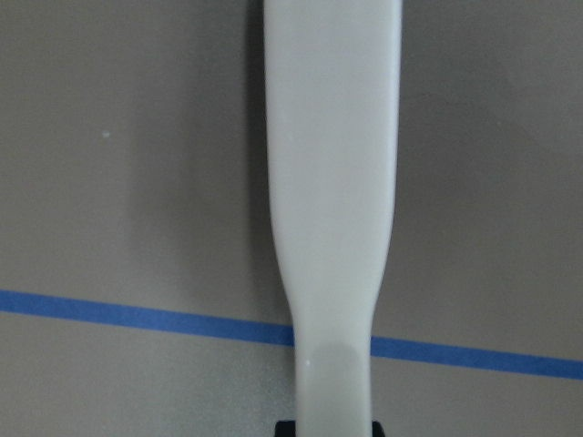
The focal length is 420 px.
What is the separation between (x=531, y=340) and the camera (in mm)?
206

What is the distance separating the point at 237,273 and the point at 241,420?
7.4 centimetres

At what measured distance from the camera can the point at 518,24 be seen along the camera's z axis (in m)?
0.175

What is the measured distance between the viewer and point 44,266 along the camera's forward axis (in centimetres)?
18.4

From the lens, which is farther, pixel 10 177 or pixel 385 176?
pixel 10 177

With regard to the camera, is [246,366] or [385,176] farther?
[246,366]

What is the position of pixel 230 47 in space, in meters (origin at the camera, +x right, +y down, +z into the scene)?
(-0.025, -0.068, 0.170)

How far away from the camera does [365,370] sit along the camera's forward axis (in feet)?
0.456

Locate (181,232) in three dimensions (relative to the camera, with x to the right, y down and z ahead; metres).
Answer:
(-0.049, 0.007, 0.185)

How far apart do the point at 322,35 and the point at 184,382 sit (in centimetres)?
16.2

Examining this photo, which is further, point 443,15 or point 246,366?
point 246,366

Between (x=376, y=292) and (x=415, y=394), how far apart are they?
0.096 m

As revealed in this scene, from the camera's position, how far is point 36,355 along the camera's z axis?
0.192 m

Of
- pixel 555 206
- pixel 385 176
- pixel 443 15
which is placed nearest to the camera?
pixel 385 176

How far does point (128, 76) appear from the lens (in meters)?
0.170

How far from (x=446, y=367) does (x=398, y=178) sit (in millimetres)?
96

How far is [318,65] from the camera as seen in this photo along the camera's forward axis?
126mm

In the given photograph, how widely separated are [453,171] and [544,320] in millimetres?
89

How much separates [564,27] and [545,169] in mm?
60

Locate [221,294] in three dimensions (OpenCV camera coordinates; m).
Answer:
(-0.032, 0.035, 0.191)

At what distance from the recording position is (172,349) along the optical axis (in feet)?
0.639

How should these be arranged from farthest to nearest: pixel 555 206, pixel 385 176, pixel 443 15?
pixel 555 206 > pixel 443 15 > pixel 385 176

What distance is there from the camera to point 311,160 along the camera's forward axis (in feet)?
0.425
